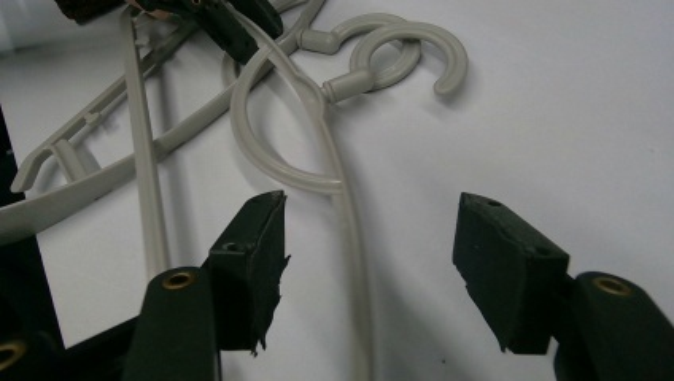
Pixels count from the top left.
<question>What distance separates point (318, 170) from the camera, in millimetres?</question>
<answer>Its depth is about 184 millimetres.</answer>
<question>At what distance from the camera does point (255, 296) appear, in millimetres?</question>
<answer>Around 73 millimetres.</answer>
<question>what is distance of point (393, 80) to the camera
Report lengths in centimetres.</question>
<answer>I'd say 20.5 centimetres.</answer>
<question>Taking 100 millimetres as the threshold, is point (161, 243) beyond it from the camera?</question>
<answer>yes</answer>
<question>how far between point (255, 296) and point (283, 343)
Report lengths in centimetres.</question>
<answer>Somewhere around 8.0 centimetres.</answer>
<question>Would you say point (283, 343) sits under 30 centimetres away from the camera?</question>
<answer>yes</answer>
